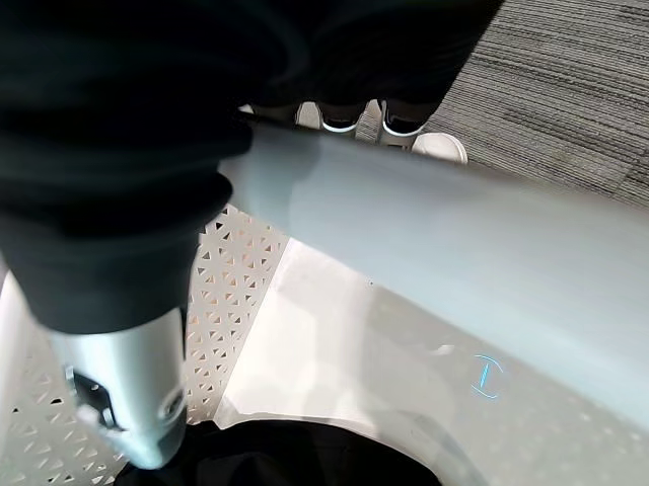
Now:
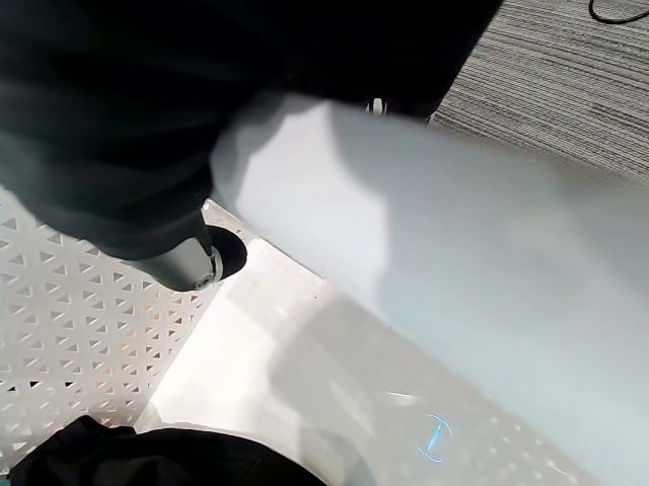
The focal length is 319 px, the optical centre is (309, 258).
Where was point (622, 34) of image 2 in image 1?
out of view
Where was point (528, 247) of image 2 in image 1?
out of view
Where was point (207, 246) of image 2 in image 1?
moved
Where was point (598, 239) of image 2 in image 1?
out of view
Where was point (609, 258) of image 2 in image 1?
out of view
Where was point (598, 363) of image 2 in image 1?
out of view
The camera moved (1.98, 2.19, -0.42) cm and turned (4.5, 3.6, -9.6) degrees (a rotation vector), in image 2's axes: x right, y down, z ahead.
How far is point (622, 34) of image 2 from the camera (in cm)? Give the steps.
Same point in image 1: out of view, so can't triangulate
Depth by eye ≈ 55.9 cm
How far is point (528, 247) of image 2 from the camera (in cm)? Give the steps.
Same point in image 1: out of view, so can't triangulate
Depth by eye ≈ 4.5 cm
